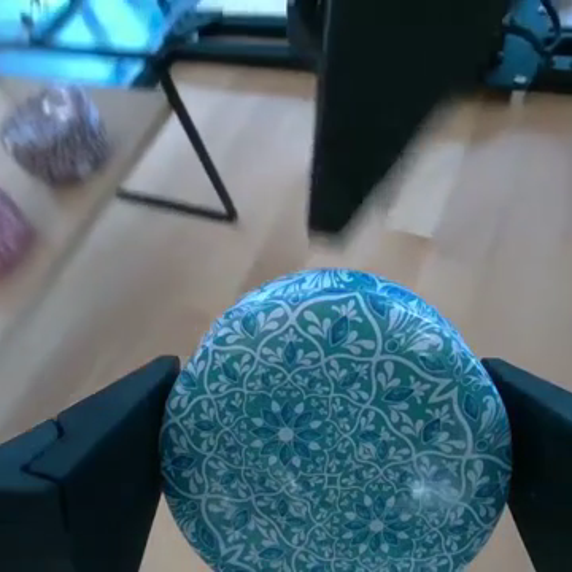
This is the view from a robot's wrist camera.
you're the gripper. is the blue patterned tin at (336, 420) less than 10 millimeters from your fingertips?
No.

